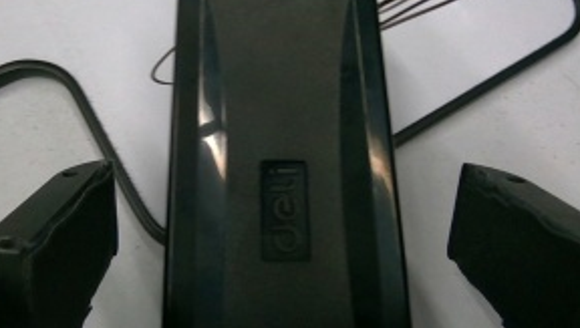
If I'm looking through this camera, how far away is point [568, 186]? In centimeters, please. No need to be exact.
Depth: 14 centimeters.

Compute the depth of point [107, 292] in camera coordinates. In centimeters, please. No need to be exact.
11 centimeters from the camera.

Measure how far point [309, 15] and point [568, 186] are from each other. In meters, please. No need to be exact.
Around 0.09 meters.

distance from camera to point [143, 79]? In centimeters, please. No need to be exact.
13 centimeters from the camera.

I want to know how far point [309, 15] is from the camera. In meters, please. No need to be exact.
About 0.11 meters from the camera.

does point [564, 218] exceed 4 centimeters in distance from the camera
Yes

